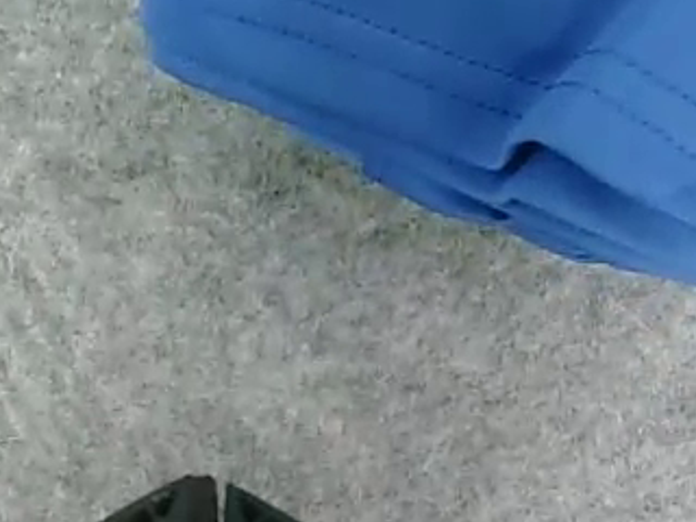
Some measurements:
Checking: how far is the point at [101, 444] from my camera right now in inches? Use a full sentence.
The camera's distance to the point at [101, 444] comes out to 9.3 inches.
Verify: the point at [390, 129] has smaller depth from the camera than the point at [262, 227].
yes
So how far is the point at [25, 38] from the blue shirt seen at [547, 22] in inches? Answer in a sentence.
distance from the point at [25, 38] to the blue shirt seen at [547, 22] is roughly 4.6 inches
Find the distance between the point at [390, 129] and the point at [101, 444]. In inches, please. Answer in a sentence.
The distance separating the point at [390, 129] and the point at [101, 444] is roughly 4.4 inches.
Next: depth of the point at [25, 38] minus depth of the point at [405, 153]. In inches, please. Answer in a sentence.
From the camera, the point at [25, 38] is more distant than the point at [405, 153] by 1.5 inches.
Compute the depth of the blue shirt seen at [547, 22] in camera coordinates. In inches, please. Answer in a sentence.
In this image, the depth of the blue shirt seen at [547, 22] is roughly 6.9 inches.
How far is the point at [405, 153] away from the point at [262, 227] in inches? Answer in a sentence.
Measured point to point, the point at [405, 153] and the point at [262, 227] are 2.3 inches apart.
